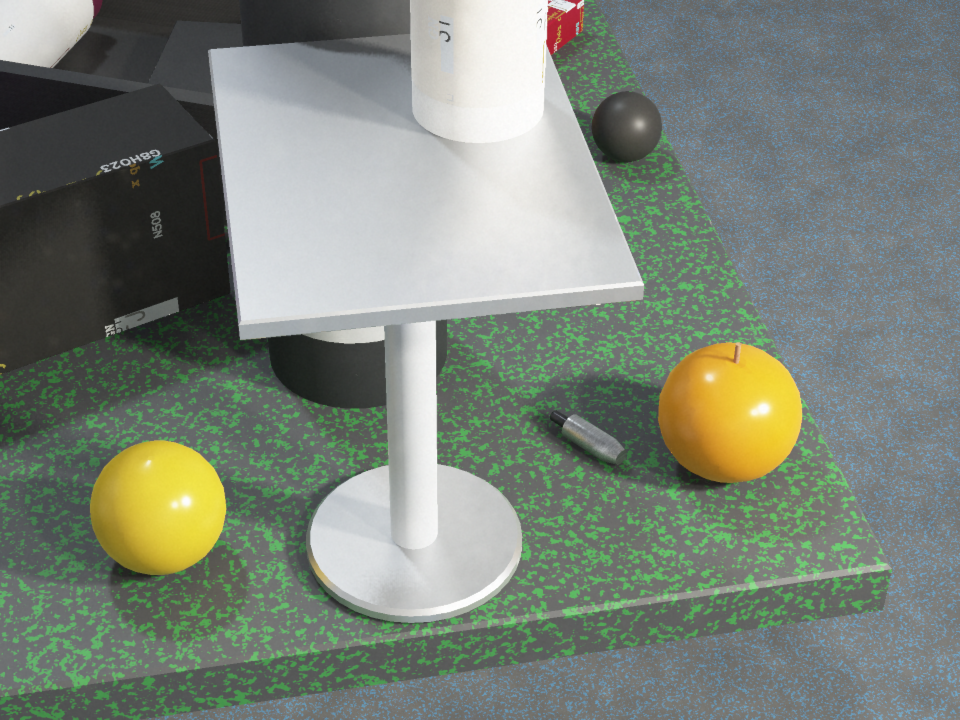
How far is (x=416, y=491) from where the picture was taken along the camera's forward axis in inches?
29.33

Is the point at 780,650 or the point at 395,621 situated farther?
the point at 780,650

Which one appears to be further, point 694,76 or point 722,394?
point 694,76

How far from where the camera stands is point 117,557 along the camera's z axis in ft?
2.43

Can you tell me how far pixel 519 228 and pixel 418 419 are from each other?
0.13m

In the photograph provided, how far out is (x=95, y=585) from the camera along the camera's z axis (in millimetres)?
759

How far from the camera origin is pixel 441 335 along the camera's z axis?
2.819 ft

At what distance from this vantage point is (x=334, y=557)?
762 millimetres

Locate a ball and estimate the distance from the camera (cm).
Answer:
[626, 126], 99.0 cm

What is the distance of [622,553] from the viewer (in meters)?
0.78

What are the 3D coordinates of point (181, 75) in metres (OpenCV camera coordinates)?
(-0.171, -0.163, 1.021)

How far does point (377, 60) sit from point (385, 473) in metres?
0.20

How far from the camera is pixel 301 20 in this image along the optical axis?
721mm

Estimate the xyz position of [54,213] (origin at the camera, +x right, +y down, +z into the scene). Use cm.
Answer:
(-19.9, -6.8, 83.2)

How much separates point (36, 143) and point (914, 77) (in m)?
1.81

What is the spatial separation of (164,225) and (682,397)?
27.1 centimetres

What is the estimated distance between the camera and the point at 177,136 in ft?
2.83

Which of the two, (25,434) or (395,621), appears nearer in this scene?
(395,621)
